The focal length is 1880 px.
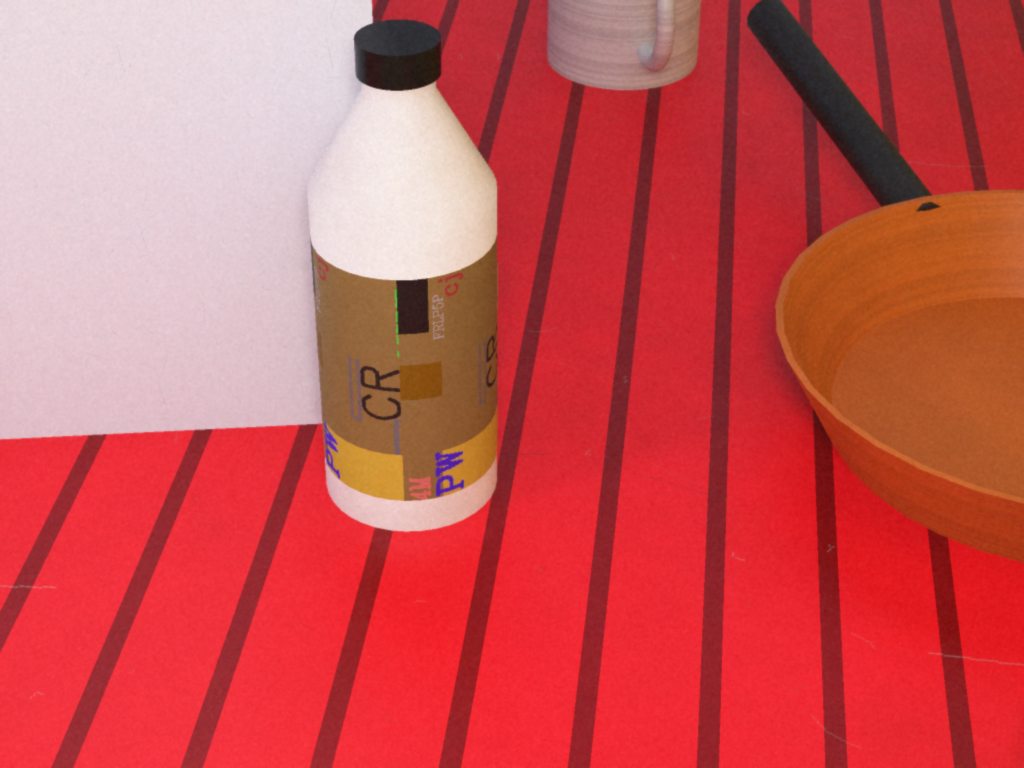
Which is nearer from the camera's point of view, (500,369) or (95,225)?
(95,225)

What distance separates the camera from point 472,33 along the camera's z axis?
110.5 cm

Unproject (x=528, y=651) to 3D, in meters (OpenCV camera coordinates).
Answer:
(0.006, 0.095, 0.670)

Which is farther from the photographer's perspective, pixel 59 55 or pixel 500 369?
pixel 500 369

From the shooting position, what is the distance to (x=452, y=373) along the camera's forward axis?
68.9 cm

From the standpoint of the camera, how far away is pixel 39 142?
699 mm

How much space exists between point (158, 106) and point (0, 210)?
2.98 inches

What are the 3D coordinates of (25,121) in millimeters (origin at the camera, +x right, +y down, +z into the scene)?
(-180, -97, 694)

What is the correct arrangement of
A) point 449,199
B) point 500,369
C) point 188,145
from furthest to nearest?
point 500,369 > point 188,145 > point 449,199

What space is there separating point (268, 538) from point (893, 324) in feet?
0.991

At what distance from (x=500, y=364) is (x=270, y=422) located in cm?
10.6

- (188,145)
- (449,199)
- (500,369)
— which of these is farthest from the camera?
(500,369)

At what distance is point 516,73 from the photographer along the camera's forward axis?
3.480ft

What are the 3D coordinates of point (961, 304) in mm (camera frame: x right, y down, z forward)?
(204, -36, 854)

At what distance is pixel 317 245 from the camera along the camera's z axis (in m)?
0.673

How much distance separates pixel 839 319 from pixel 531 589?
0.692 ft

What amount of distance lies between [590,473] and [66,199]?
0.231 meters

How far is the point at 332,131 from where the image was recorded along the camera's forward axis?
0.707 m

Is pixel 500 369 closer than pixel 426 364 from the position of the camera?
No

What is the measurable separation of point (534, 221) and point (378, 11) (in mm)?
269

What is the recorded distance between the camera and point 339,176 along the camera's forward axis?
2.153ft

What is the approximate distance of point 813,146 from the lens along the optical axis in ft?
3.245

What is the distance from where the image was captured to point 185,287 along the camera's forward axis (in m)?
0.740
